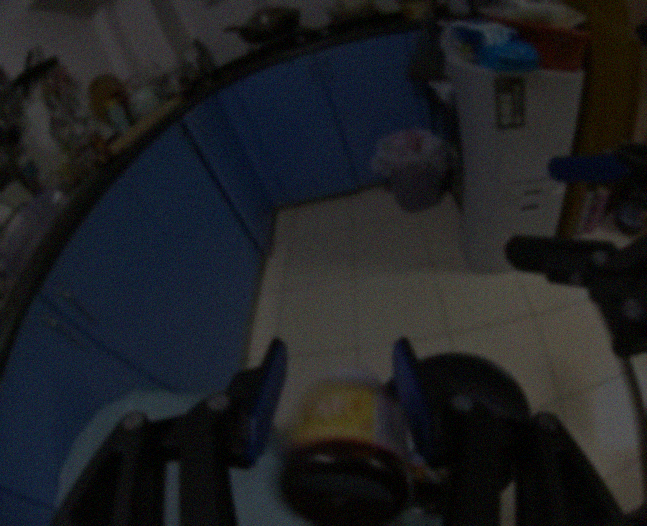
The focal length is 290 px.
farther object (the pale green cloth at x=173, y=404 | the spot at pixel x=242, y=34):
the spot at pixel x=242, y=34
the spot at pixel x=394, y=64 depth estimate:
97.3 centimetres
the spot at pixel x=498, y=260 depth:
87.6 centimetres
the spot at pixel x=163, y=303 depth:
68.2 centimetres
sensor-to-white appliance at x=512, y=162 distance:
60.7 centimetres
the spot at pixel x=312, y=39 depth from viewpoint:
101.4 centimetres
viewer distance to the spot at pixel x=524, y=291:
83.0 centimetres
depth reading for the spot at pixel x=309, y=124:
119.8 centimetres
